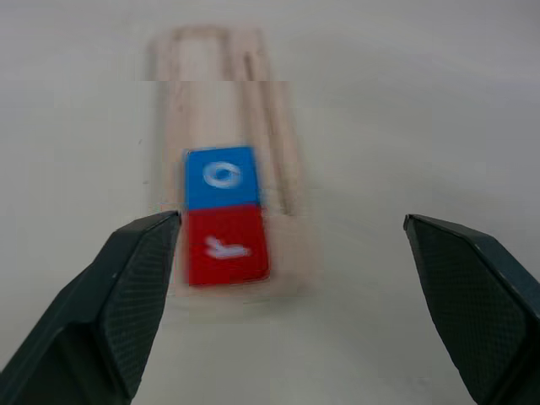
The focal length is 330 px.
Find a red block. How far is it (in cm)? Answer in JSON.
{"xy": [228, 253], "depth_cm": 13.2}
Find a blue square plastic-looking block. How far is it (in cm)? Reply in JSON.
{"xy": [220, 175], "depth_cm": 15.3}
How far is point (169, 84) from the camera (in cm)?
20.7
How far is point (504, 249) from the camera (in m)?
0.07
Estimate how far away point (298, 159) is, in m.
0.18
